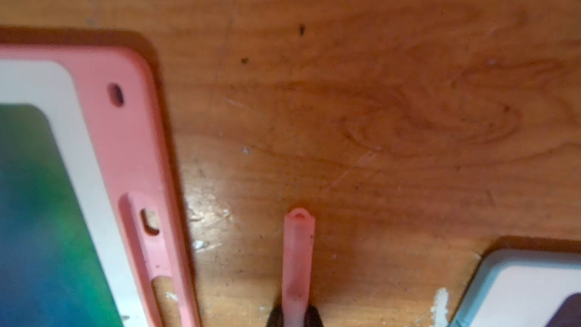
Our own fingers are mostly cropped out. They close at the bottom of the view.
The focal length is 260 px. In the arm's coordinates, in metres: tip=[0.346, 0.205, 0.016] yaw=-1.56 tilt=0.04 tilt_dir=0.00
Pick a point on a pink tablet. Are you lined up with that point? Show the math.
Pink tablet: at (58, 234)
Going straight down, the gripper lands at: (298, 324)
Offset right in the picture ≈ -0.071 m
Offset up in the picture ≈ 0.039 m
Picture right, in the arm's axes = (cos(yaw), sin(yaw)) = (cos(-1.56), sin(-1.56)) = (0.011, -1.000)
Picture up, in the arm's axes = (-sin(yaw), cos(yaw)) = (1.000, 0.011)
Move = offset right × picture right + offset up × picture up = -0.071 × (0.011, -1.000) + 0.039 × (1.000, 0.011) = (0.038, 0.071) m
Target = tip + move = (0.346, 0.205) + (0.038, 0.071) = (0.384, 0.276) m
Distance to move = √(0.038² + 0.071²) = 0.081 m
Lined up (within 0.02 m)? 0.081 ≥ 0.02, so no
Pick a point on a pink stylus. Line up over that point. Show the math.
Pink stylus: at (298, 220)
Going straight down, the gripper lands at: (298, 324)
Offset right in the picture ≈ 0.000 m
Offset up in the picture ≈ 0.043 m
Picture right, in the arm's axes = (cos(yaw), sin(yaw)) = (cos(-1.56), sin(-1.56)) = (0.011, -1.000)
Picture up, in the arm's axes = (-sin(yaw), cos(yaw)) = (1.000, 0.011)
Move = offset right × picture right + offset up × picture up = 0.000 × (0.011, -1.000) + 0.043 × (1.000, 0.011) = (0.043, 0.000) m
Target = tip + move = (0.346, 0.205) + (0.043, 0.000) = (0.389, 0.205) m
Distance to move = √(0.043² + 0.000²) = 0.043 m
Lined up to begin with (within 0.02 m)? 0.043 ≥ 0.02, so no
